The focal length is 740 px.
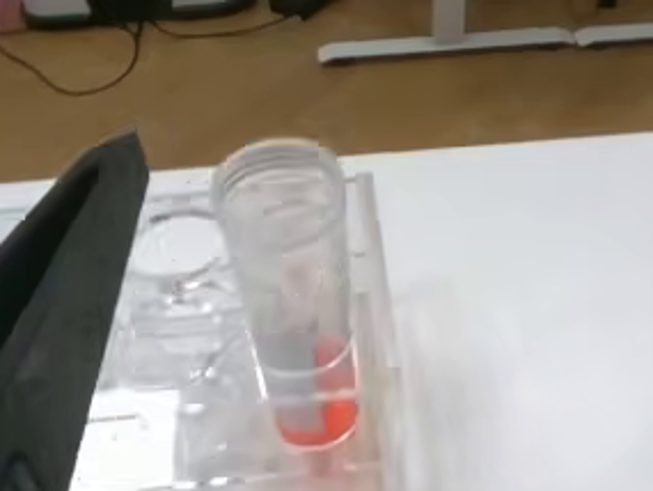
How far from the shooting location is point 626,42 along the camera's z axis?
1.66m

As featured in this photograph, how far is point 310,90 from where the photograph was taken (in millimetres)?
1615

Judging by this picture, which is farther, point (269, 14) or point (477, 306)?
point (269, 14)

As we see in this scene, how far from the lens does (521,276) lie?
297mm

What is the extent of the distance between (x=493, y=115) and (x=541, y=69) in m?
0.21

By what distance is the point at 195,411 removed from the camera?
259 mm

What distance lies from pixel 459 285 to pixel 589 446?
0.261ft

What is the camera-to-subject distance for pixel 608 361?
26.7 centimetres

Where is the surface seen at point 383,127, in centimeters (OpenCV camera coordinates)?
(12.0, -24.3, 150.5)

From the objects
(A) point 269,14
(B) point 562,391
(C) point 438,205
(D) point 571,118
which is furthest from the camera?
(A) point 269,14

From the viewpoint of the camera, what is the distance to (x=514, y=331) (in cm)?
27.9

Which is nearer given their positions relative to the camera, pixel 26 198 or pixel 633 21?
pixel 26 198

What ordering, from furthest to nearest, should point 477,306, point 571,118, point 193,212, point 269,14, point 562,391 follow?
point 269,14 > point 571,118 > point 477,306 > point 562,391 > point 193,212

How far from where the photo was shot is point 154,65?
5.660 ft

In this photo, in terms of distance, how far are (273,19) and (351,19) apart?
0.641 ft

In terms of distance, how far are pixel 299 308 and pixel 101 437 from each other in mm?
116

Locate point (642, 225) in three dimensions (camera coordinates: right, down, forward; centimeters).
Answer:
(13.7, -0.8, 31.0)

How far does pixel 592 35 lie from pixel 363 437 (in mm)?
1613

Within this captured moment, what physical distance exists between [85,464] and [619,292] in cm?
20.4

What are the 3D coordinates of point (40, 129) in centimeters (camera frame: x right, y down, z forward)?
(-59.7, -24.5, 158.6)

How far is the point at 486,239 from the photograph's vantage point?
0.31 metres

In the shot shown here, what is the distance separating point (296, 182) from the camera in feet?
0.55

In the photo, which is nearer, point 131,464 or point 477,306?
point 131,464
